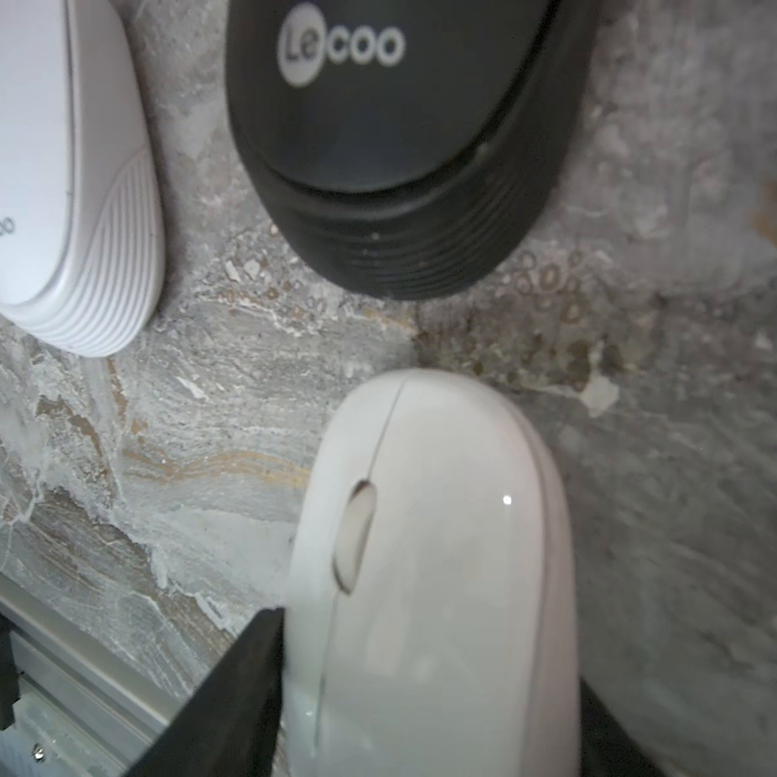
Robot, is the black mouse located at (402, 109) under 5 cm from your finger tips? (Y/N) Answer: N
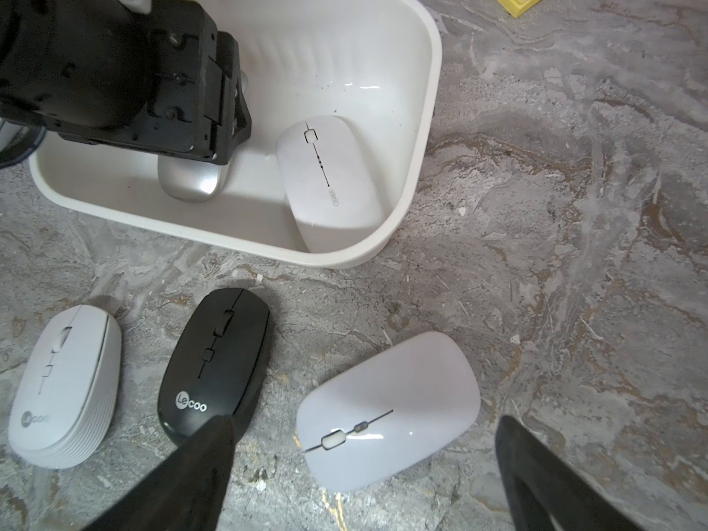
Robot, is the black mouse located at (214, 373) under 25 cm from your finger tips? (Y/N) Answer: Y
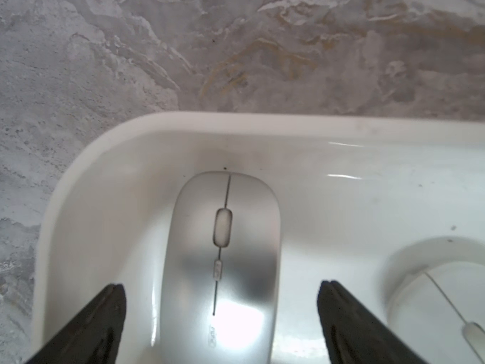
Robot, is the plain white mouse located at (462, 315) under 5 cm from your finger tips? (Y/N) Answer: N
